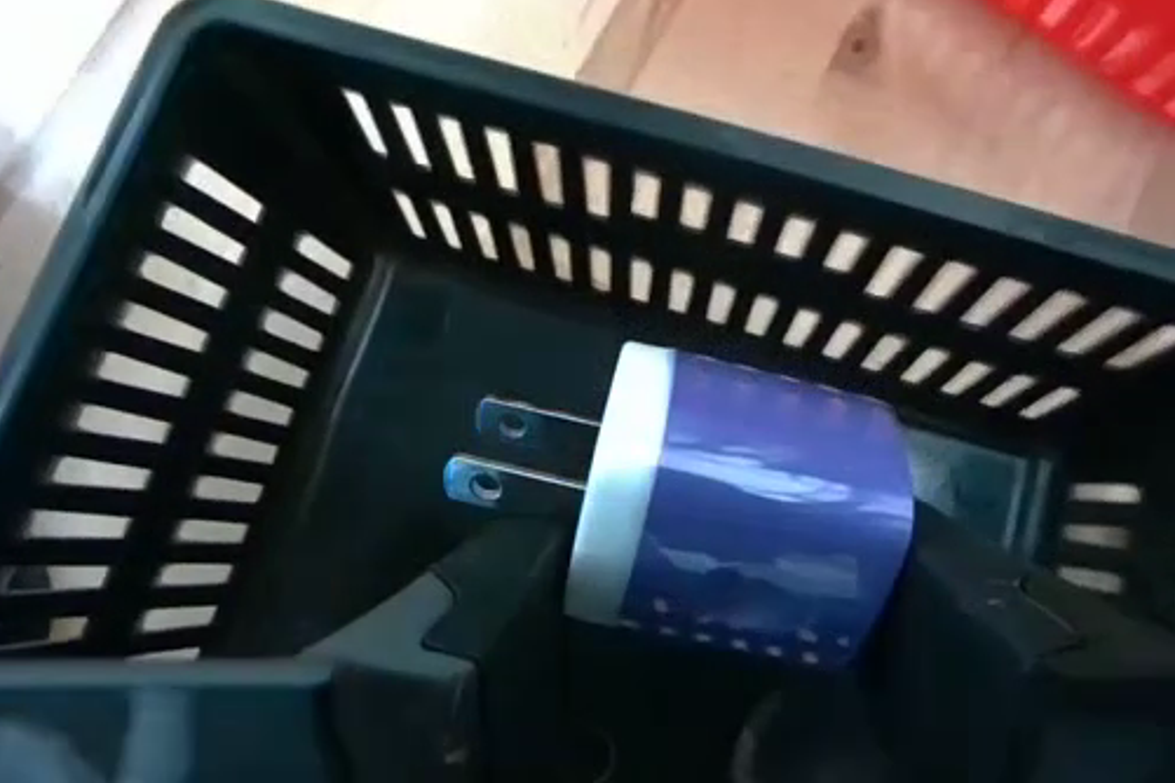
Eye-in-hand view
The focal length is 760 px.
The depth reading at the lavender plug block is 3in.
